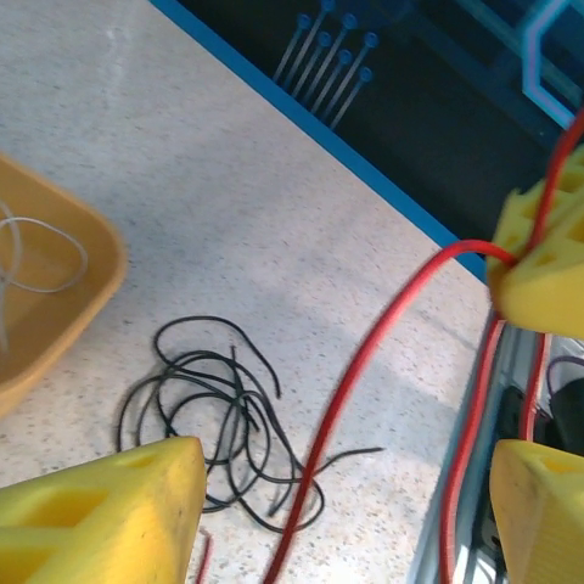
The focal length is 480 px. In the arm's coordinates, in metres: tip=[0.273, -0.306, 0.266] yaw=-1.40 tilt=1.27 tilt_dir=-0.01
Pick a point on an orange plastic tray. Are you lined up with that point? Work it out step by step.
Orange plastic tray: pixel (44, 323)
Spot straight below the gripper: below the picture
Gap right in the picture ≈ -0.101 m
Gap up in the picture ≈ 0.163 m
Picture right, in the arm's axes = (cos(yaw), sin(yaw)) = (cos(-1.40), sin(-1.40)) = (0.170, -0.985)
Picture up, in the arm's axes = (-sin(yaw), cos(yaw)) = (0.985, 0.170)
Move = gap right × picture right + gap up × picture up = -0.101 × (0.170, -0.985) + 0.163 × (0.985, 0.170) = (0.143, 0.127) m
Target = tip + move = (0.273, -0.306) + (0.143, 0.127) = (0.416, -0.179) m
Distance to move = √(0.143² + 0.127²) = 0.191 m
Lined up (within 0.02 m)? 0.191 ≥ 0.02, so no
